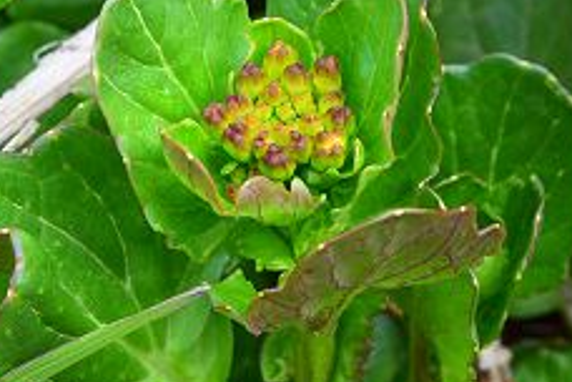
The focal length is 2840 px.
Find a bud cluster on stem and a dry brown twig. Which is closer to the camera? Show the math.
Bud cluster on stem: at (284, 116), depth ≈ 39.8 cm
Dry brown twig: at (76, 51), depth ≈ 47.1 cm
Depths: 39.8 < 47.1
Closer: bud cluster on stem
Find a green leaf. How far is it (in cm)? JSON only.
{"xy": [91, 295], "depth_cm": 41.9}
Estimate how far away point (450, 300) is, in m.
0.416
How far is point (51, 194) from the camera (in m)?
0.418
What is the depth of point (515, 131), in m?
0.453
